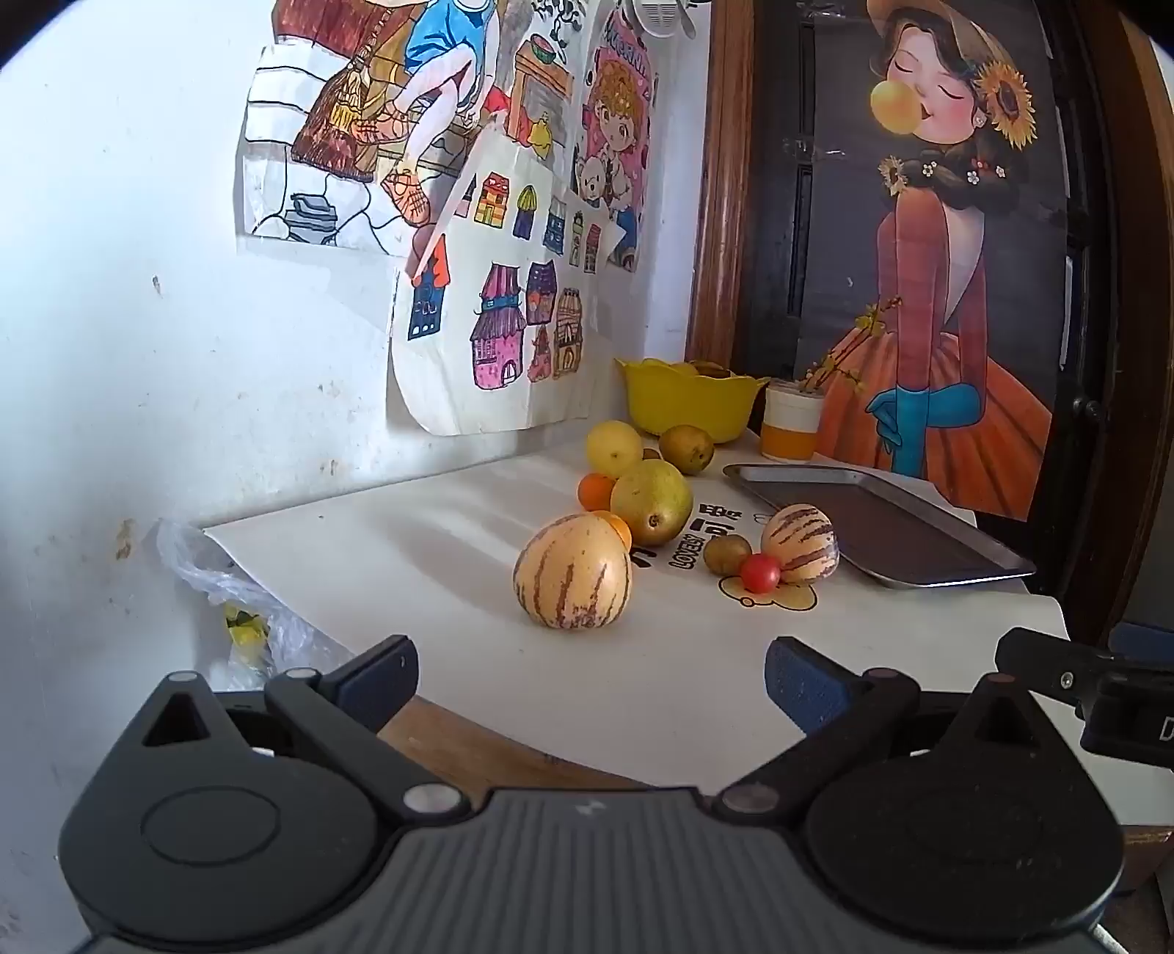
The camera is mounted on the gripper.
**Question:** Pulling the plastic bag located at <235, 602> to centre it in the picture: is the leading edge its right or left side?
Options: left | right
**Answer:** right

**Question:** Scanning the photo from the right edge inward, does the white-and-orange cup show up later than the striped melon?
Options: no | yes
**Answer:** no

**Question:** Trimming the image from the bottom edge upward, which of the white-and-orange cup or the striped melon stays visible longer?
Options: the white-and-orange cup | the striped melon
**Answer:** the white-and-orange cup

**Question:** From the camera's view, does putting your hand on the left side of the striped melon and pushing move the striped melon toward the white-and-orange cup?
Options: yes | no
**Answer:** yes

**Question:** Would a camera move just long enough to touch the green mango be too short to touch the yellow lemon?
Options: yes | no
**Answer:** yes

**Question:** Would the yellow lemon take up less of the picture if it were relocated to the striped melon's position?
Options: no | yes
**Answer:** no

